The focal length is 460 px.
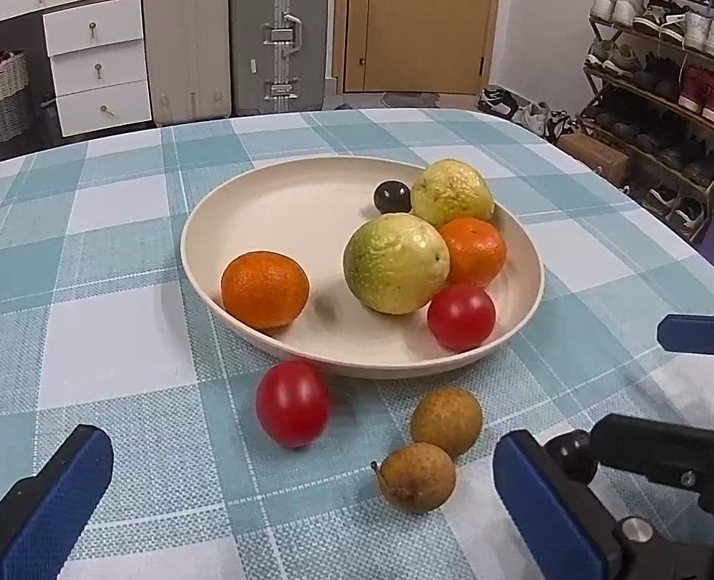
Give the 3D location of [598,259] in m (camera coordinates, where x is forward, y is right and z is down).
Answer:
(0.357, 0.210, -0.026)

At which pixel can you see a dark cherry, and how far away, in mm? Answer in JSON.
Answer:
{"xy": [392, 195], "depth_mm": 348}

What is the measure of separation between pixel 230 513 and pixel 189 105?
79.33 inches

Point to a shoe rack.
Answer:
(671, 47)

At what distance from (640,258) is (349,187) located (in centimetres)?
28.1

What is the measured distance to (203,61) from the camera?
173.9cm

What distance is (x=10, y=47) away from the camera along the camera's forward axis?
146.4 cm

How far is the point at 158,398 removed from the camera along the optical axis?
212 millimetres

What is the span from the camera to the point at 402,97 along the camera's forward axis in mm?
2688

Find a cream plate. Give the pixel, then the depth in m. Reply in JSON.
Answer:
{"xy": [240, 210], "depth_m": 0.332}

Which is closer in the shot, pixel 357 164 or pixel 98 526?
pixel 98 526

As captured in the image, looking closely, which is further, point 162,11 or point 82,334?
point 162,11

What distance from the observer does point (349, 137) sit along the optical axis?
0.511 metres

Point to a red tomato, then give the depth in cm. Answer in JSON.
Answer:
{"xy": [460, 316], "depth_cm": 23.5}

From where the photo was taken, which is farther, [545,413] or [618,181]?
[618,181]

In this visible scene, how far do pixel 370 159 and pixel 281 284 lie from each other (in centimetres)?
19.1

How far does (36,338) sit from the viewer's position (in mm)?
230

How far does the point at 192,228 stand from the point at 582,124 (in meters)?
2.218

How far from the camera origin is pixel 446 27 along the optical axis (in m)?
2.515

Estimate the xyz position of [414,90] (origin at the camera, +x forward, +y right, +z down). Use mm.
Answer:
(2711, 391, -1265)

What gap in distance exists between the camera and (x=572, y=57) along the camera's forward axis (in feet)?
7.208
